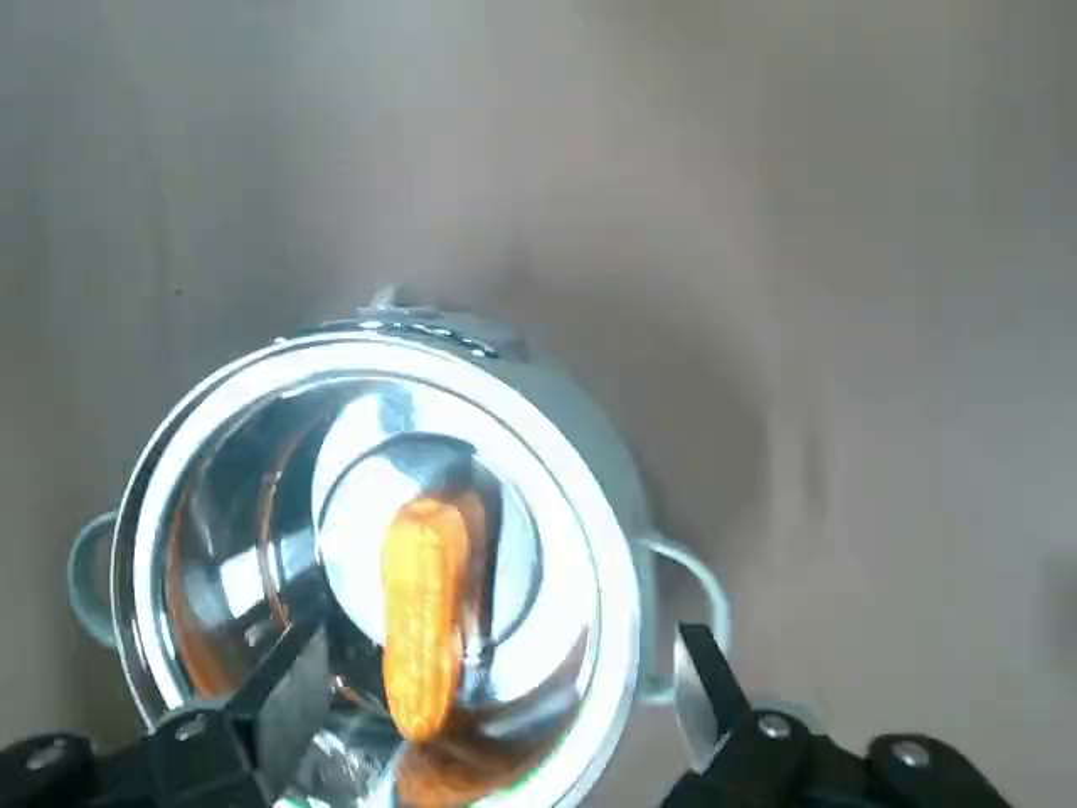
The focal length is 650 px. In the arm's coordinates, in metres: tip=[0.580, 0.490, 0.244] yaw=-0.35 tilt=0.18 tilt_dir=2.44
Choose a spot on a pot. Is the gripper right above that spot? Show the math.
Pot: pixel (621, 558)
Where the gripper would land: (595, 477)
Offset right in the picture ≈ 0.022 m
Offset up in the picture ≈ -0.009 m
Picture right, in the arm's axes = (cos(yaw), sin(yaw)) = (cos(-0.35), sin(-0.35)) = (0.939, -0.343)
Picture up, in the arm's axes = (-sin(yaw), cos(yaw)) = (0.343, 0.939)
Move = offset right × picture right + offset up × picture up = 0.022 × (0.939, -0.343) + (-0.009) × (0.343, 0.939) = (0.018, -0.016) m
Goal = tip + move = (0.580, 0.490) + (0.018, -0.016) = (0.598, 0.474) m
Length of the move = √(0.018² + (-0.016)²) = 0.024 m
Lined up (within 0.02 m)? 0.024 ≥ 0.02, so no
